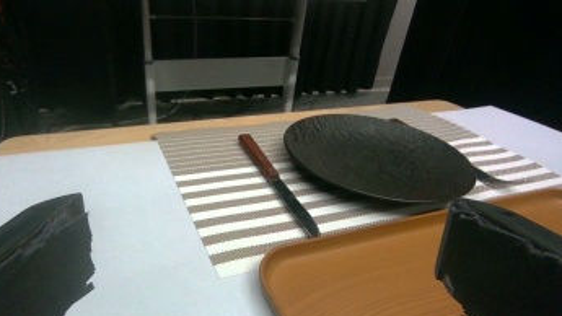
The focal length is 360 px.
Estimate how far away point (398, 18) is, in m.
2.54
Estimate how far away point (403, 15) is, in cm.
253.9
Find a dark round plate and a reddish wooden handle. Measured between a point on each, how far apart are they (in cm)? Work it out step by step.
Dark round plate: pixel (375, 157), depth ≈ 42.1 cm
Reddish wooden handle: pixel (250, 147), depth ≈ 42.0 cm
Offset across the image ≈ 15.0 cm
Depth offset = 42.1 - 42.0 = 0.1 cm
Distance = √(offset across the image² + depth offset²) = √(15.0² + 0.1²) = 15.0 cm
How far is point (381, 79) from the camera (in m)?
2.79
